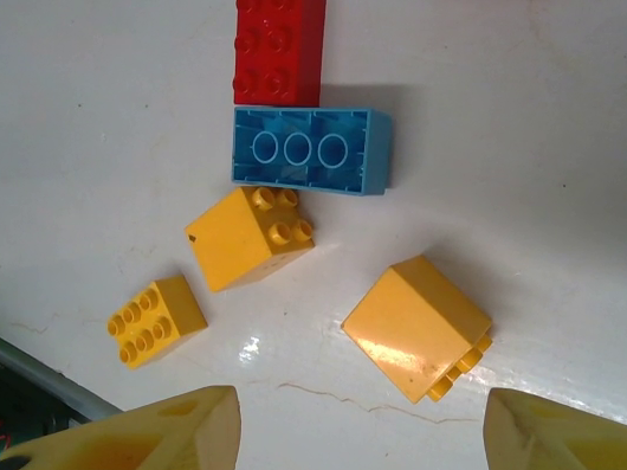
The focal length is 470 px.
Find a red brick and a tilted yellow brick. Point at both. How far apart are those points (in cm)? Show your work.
Red brick: pixel (279, 40), depth ≈ 18.3 cm
Tilted yellow brick: pixel (418, 327), depth ≈ 15.6 cm
Gap in the image plane ≈ 12.0 cm
Depth gap = 18.3 - 15.6 = 2.7 cm
Straight-line distance = √(gap in the image plane² + depth gap²) = √(12.0² + 2.7²) = 12.3 cm
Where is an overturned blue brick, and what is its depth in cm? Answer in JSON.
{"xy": [309, 149], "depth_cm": 18.4}
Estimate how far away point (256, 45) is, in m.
0.189
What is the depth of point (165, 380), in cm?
26.6
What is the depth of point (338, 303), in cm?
20.6
